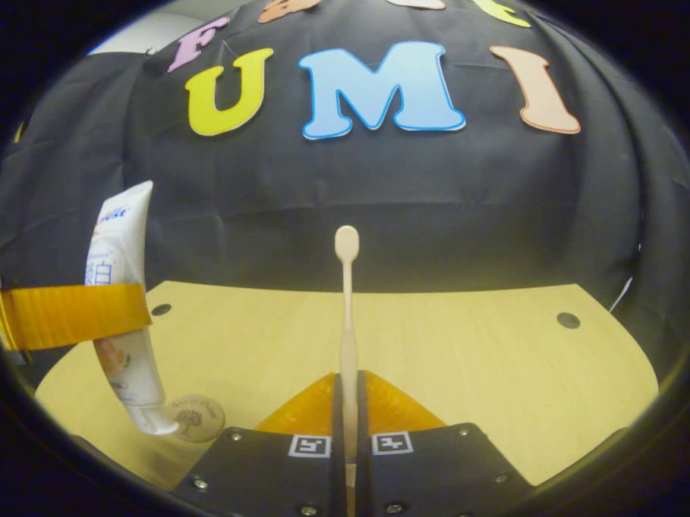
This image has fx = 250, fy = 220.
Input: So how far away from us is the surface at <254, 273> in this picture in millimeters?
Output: 629 mm.
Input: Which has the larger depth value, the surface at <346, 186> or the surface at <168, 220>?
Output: The surface at <168, 220>.
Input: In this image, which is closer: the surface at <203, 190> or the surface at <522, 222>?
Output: The surface at <522, 222>.
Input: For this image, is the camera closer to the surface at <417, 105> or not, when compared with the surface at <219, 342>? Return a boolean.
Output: False
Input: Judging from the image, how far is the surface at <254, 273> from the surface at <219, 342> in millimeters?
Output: 319 mm.
